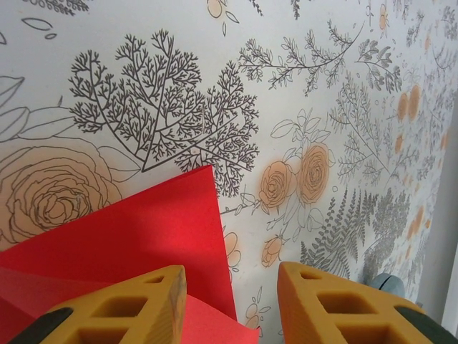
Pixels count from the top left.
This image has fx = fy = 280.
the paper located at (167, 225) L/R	left
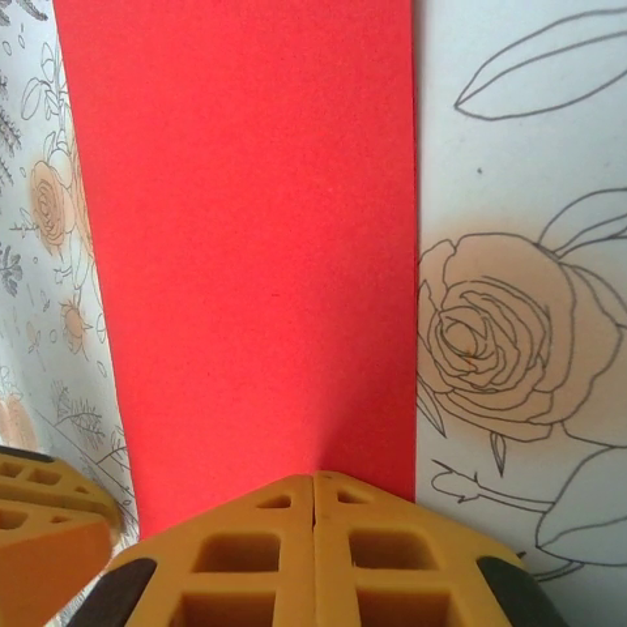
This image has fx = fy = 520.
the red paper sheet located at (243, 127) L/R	left
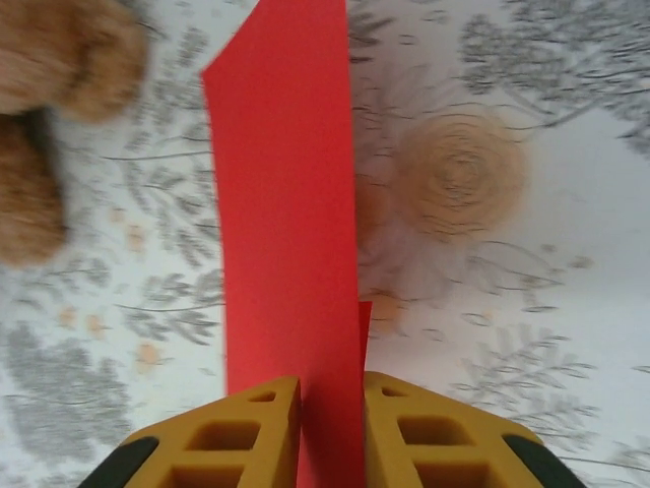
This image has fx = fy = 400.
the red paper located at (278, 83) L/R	left
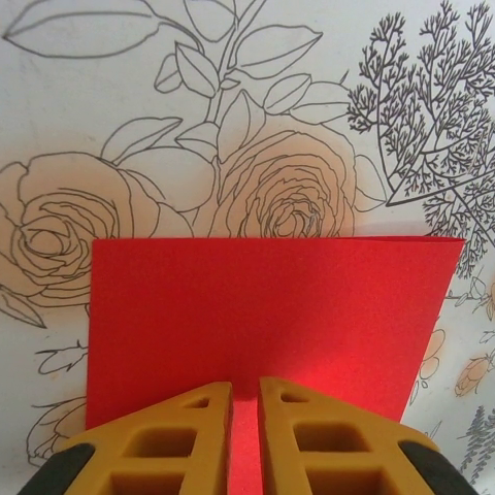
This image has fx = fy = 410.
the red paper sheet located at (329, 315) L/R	right
